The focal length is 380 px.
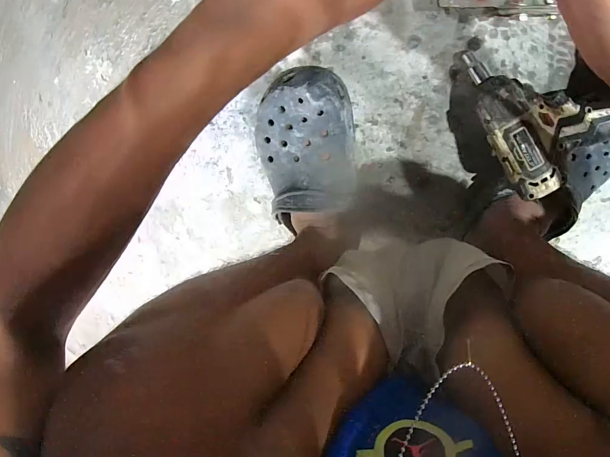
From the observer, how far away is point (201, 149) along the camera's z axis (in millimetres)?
502

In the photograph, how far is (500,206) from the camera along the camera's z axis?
1.296ft

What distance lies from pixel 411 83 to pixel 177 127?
0.312m

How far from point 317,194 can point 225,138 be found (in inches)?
6.37

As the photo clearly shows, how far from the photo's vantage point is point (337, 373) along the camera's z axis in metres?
0.230

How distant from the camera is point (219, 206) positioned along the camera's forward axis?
1.867ft

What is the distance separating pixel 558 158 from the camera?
0.965 ft

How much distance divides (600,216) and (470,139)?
0.828 feet

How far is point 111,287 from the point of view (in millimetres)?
849

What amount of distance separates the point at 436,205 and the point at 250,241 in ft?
0.991

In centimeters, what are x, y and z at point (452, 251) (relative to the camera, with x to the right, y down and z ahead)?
(14.0, 2.2, 33.9)

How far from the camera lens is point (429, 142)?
16.78 inches

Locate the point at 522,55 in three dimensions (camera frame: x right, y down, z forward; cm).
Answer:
(22.7, -18.6, 32.0)

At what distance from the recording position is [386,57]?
0.364 m

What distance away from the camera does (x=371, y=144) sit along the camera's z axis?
44.6 centimetres

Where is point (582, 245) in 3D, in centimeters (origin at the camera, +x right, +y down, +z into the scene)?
(43.7, 2.9, 47.7)
